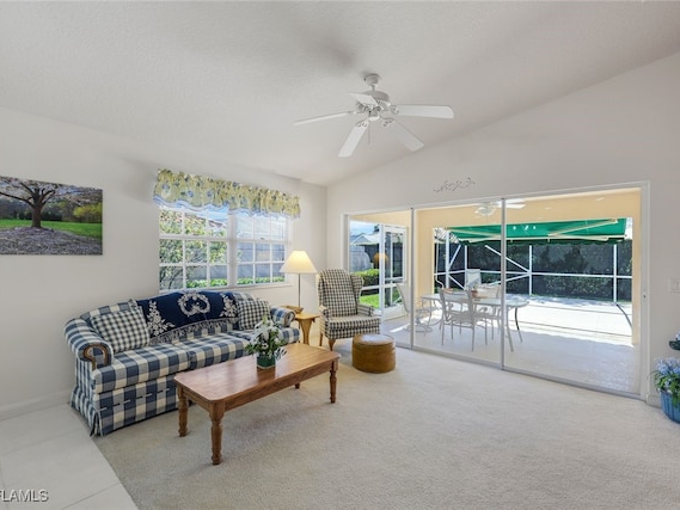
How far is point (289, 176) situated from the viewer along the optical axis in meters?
4.93

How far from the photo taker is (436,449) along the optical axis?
221 centimetres

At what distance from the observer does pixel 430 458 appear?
2122mm

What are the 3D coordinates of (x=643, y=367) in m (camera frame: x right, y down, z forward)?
(2.82, 1.04, 2.92)

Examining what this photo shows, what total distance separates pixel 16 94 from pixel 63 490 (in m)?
2.85

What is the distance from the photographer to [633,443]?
2247 mm

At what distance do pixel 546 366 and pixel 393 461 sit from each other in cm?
251

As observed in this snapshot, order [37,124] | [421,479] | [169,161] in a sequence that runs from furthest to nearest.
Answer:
1. [169,161]
2. [37,124]
3. [421,479]

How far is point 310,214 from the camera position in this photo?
533 cm

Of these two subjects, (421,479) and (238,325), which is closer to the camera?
(421,479)

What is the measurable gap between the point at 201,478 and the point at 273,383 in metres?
0.67

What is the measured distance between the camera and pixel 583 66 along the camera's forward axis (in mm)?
2816

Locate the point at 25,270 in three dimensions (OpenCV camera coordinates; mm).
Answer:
(-2678, 132, 2820)

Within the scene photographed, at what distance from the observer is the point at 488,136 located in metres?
3.83

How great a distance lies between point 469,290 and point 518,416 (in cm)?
181

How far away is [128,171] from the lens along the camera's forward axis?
3.40 meters

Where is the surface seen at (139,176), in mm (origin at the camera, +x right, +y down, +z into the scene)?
(-2122, -835, 3470)

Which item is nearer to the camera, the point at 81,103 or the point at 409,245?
the point at 81,103

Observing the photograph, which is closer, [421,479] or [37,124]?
[421,479]

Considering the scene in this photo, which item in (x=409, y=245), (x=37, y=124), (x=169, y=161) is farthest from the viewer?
(x=409, y=245)

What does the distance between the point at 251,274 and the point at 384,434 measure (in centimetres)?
289

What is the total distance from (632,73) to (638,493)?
3.41 metres

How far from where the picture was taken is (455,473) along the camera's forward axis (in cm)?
197
